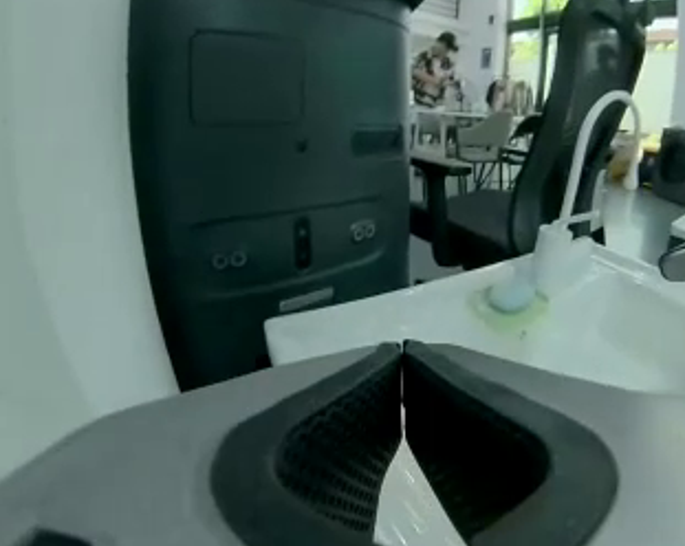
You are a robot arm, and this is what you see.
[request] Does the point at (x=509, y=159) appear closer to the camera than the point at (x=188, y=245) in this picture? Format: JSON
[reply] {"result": false}
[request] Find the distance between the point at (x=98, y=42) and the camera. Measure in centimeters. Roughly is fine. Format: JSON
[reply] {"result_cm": 20}
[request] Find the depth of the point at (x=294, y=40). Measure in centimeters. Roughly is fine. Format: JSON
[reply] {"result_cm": 38}
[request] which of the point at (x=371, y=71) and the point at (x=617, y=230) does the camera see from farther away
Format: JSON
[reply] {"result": "point at (x=617, y=230)"}
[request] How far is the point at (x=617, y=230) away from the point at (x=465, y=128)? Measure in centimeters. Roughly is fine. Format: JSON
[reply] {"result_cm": 157}
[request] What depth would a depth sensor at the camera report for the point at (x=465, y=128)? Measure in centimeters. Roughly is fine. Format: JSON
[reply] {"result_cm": 202}
